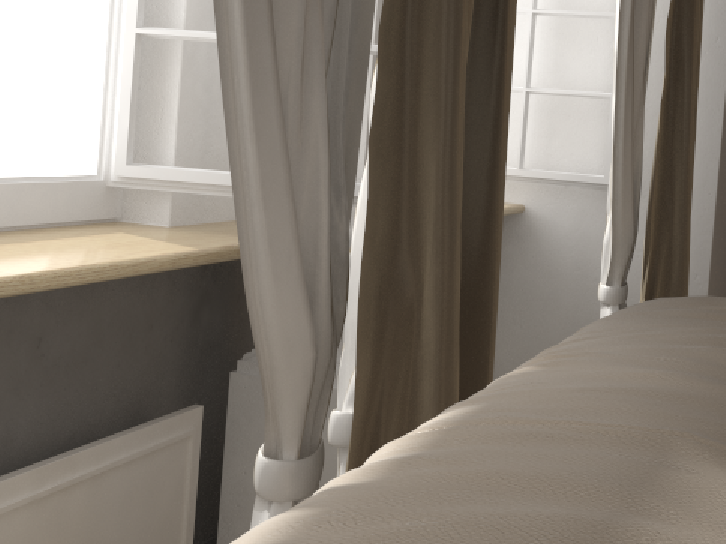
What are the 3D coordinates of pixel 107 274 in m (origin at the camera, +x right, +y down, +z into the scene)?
(-0.40, 0.00, 2.11)

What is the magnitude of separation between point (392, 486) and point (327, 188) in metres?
0.97

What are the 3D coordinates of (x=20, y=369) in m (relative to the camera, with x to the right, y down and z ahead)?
(-0.60, 0.17, 2.36)

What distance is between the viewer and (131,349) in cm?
271

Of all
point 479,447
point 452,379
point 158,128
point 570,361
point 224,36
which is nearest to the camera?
point 479,447

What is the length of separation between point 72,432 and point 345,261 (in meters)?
0.97

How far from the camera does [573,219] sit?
15.1 ft

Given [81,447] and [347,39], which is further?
[81,447]

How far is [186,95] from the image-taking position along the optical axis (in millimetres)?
2787

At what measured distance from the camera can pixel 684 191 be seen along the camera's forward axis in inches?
152

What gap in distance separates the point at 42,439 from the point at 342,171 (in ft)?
3.23

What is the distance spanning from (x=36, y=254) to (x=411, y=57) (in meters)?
0.80

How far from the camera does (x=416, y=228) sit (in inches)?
66.6

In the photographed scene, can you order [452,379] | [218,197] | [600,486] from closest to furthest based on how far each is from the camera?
[600,486], [452,379], [218,197]

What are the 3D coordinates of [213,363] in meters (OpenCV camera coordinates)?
(-0.34, 0.21, 3.06)

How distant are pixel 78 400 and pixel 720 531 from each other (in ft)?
6.77

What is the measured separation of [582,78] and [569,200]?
0.42 metres

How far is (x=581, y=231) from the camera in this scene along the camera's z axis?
460 centimetres

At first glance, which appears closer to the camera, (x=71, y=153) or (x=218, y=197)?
(x=71, y=153)

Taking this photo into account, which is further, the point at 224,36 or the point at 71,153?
the point at 71,153

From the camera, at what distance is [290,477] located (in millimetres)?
1724

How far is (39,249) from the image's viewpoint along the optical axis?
222cm

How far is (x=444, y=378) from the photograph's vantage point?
5.49 ft
